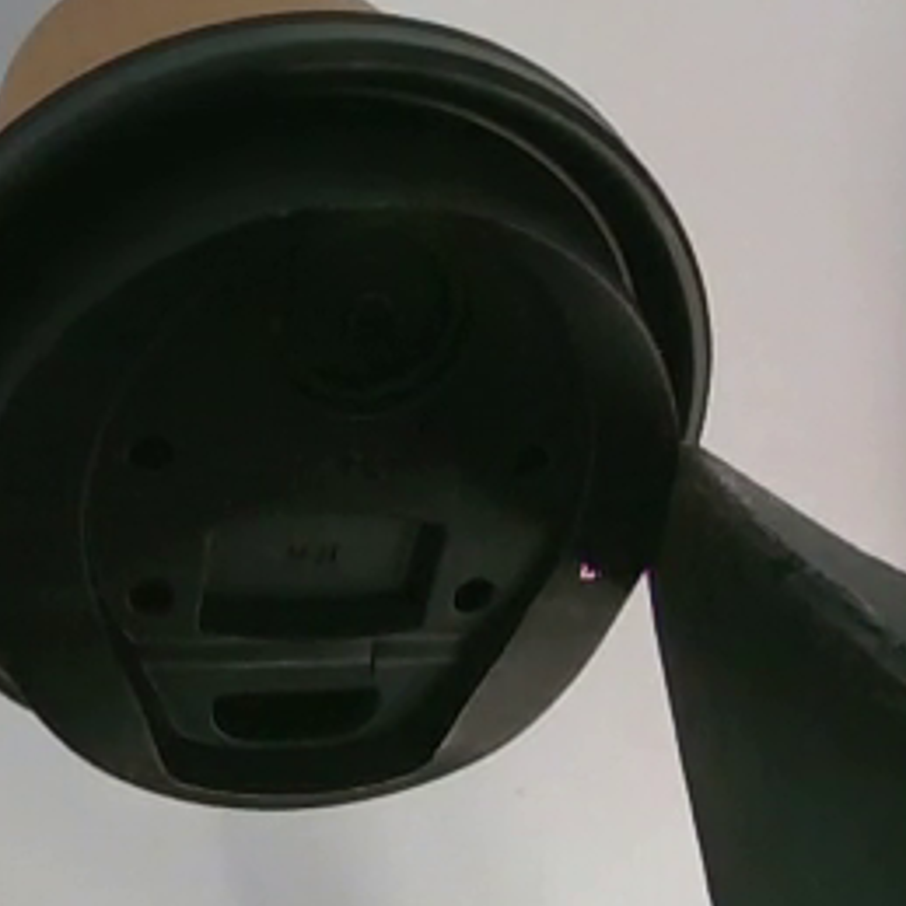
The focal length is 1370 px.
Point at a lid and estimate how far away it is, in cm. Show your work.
Pixel: (288, 446)
Edge pixels: (71, 742), (500, 45)
Size in pixels = √((500 − 71)² + (742 − 45)²) = 818 px
True size ≈ 8.2 cm
Distance = focal length × true size / size in pixels = 1370 × 8.2 / 818 = 13.7 cm
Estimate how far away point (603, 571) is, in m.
0.142
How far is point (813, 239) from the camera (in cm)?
25.6
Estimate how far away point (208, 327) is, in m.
0.118
